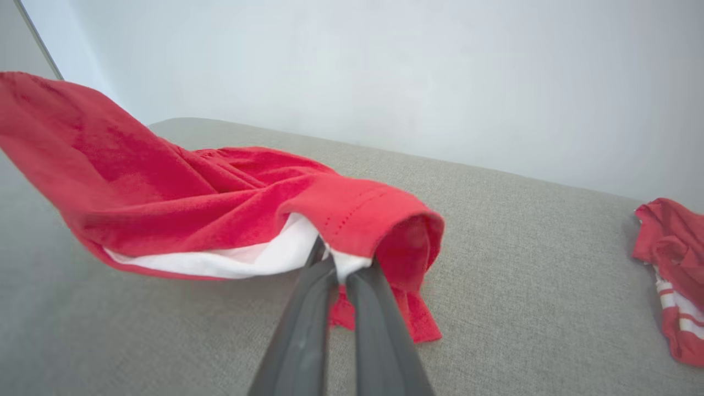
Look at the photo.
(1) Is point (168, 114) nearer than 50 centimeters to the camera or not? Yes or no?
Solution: no
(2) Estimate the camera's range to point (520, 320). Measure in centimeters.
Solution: about 20 centimeters
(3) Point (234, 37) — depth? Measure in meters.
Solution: about 0.62 meters
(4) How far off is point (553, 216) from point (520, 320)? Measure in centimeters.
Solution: about 16 centimeters
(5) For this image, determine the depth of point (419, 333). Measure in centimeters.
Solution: about 19 centimeters
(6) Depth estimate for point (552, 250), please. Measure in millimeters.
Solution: about 250 millimeters
